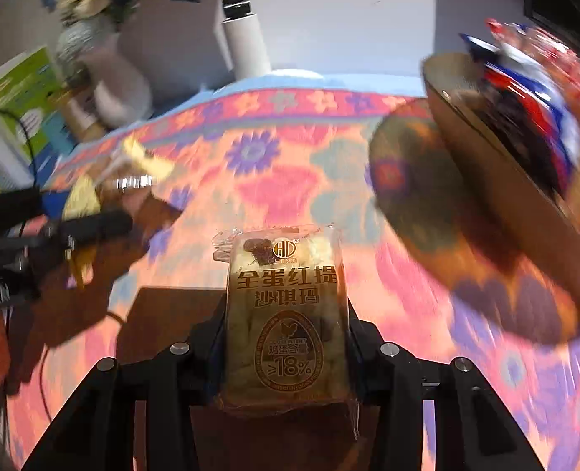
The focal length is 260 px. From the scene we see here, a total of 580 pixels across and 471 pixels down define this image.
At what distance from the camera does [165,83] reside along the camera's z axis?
34.8 centimetres

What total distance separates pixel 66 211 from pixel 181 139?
15.0 cm

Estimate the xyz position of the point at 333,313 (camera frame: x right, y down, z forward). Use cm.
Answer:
(1.6, 2.8, 8.8)

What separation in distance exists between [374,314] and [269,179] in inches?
4.81

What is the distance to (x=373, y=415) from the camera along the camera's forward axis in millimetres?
95

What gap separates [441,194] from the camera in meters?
0.153

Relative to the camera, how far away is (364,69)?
0.972 ft

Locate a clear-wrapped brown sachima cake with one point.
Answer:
[285,323]

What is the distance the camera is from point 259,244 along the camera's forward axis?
0.106 meters

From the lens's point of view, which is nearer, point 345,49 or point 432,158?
point 432,158

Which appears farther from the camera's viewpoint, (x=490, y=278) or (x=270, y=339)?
(x=490, y=278)

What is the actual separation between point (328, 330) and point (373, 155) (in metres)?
0.147

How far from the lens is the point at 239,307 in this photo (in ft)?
0.301

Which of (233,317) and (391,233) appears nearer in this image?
(233,317)

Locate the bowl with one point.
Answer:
(505,189)

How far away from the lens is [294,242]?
10.5 centimetres

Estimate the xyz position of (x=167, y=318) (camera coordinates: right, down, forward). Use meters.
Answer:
(-0.075, 0.051, 0.139)

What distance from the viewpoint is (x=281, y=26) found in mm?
259

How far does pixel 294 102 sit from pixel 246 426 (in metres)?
0.250
